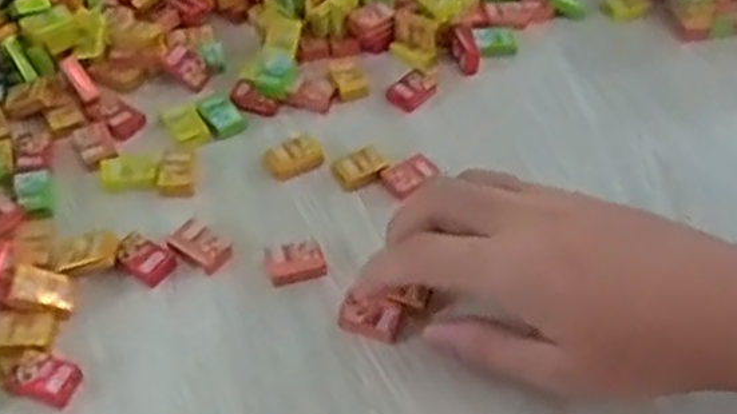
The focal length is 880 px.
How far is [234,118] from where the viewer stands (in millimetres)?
463

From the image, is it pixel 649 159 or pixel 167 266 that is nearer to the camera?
pixel 167 266

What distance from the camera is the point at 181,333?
0.38 m

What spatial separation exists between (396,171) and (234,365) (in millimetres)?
131

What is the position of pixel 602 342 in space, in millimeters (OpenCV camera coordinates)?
(87, 50, 323)

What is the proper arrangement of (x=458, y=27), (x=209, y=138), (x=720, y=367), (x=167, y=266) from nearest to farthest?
(x=720, y=367) → (x=167, y=266) → (x=209, y=138) → (x=458, y=27)

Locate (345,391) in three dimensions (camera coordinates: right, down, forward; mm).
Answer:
(-9, 76, 364)

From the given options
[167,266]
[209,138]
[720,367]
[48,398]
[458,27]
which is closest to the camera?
[720,367]

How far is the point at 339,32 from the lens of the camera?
1.672ft

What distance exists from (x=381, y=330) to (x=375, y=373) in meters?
0.02

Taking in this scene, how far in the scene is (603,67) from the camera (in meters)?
0.53

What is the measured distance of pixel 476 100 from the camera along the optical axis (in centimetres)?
49.6

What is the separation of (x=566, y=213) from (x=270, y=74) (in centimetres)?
20.5

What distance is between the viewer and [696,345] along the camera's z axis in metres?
0.32

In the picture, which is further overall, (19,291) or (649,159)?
(649,159)

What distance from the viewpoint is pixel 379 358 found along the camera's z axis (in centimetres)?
37.5

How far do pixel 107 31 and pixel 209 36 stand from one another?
0.06 meters

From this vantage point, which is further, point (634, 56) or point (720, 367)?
point (634, 56)

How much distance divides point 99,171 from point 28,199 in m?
0.04

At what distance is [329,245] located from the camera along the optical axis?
41.7cm

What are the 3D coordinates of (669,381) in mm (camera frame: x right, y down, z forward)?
(112, 65, 323)

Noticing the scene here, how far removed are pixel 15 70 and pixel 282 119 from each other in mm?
145

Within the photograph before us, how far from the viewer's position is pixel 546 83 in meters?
0.51
